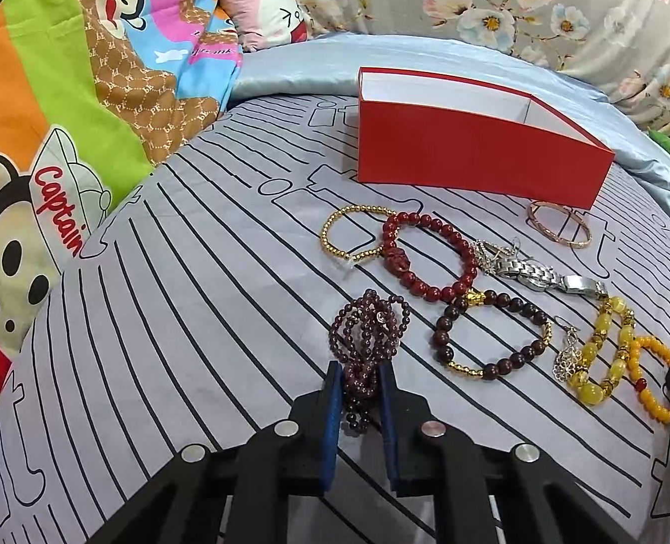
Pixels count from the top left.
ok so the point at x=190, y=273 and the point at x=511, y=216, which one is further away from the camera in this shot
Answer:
the point at x=511, y=216
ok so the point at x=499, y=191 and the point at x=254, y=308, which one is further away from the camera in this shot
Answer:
the point at x=499, y=191
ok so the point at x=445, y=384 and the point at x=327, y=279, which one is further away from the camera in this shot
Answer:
the point at x=327, y=279
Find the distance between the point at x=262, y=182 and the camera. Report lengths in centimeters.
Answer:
23.1 centimeters
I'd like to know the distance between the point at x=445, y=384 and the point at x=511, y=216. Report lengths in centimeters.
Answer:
14.8 centimeters
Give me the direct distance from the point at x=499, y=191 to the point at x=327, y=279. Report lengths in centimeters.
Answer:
17.0 centimeters
